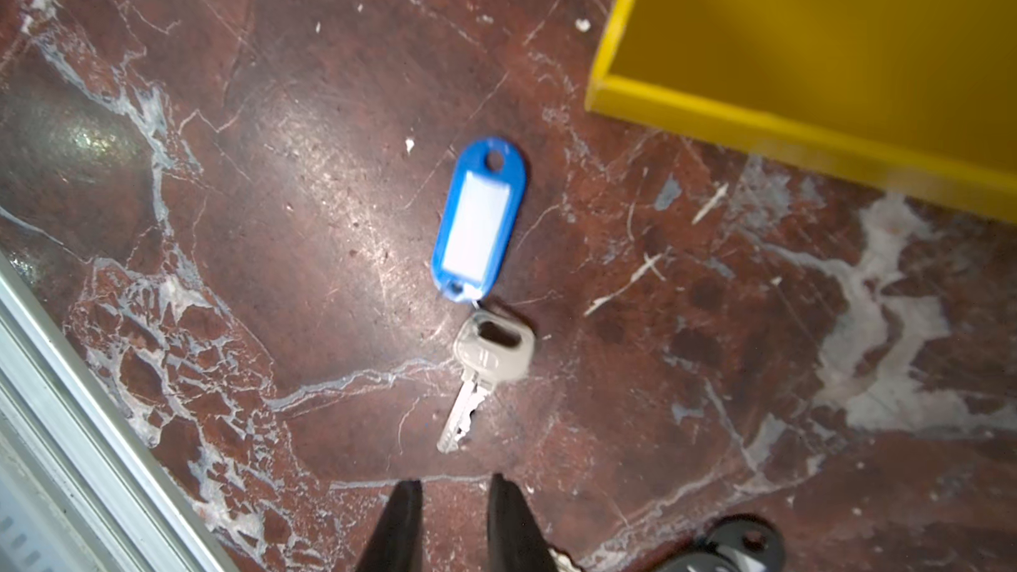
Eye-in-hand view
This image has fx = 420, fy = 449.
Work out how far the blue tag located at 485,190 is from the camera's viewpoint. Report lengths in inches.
Somewhere near 5.1 inches.
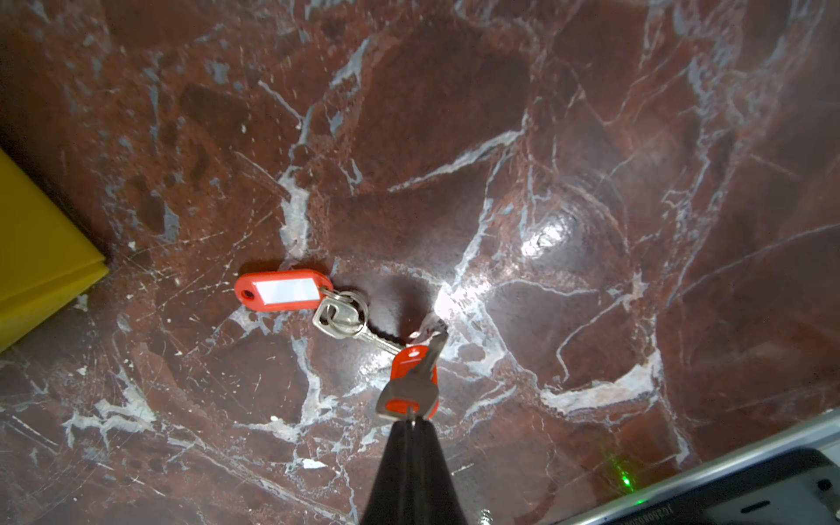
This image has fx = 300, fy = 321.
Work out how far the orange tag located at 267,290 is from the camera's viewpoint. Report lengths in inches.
Somewhere near 5.8 inches.
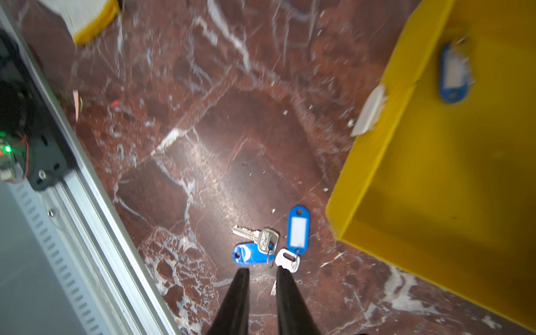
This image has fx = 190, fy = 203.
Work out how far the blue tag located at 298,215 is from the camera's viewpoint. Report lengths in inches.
Somewhere near 7.9 inches.
